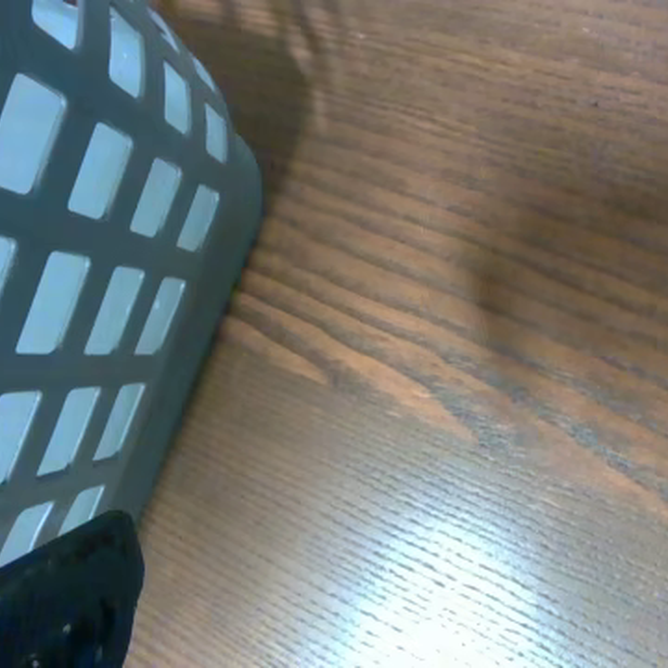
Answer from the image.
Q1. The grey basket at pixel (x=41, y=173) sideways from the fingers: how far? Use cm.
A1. The side offset from the fingertips to the grey basket at pixel (x=41, y=173) works out to 7.6 centimetres to the left.

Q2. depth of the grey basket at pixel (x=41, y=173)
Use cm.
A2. The estimated depth of the grey basket at pixel (x=41, y=173) from the camera is 12.1 centimetres.

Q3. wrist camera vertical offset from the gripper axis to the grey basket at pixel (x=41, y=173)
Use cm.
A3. In the tool frame, the up-or-down offset from the tool line to the grey basket at pixel (x=41, y=173) is 4.8 centimetres up.

